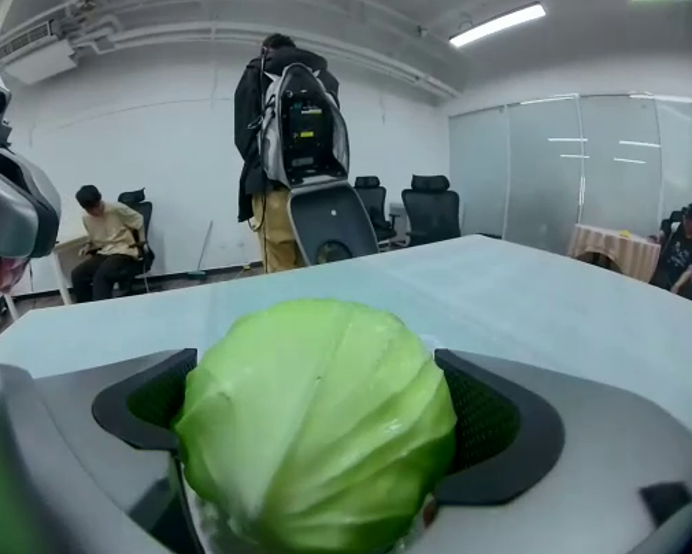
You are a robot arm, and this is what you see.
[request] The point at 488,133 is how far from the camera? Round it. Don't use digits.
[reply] two hundred forty-nine centimetres
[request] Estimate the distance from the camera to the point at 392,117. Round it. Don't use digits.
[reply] two hundred sixty-one centimetres
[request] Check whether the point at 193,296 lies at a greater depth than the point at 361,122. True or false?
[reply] false
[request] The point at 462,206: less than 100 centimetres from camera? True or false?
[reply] false
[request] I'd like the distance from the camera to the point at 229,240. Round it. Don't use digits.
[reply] two hundred eighteen centimetres
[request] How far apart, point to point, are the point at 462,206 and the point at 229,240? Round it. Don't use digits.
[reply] three hundred sixty-six centimetres
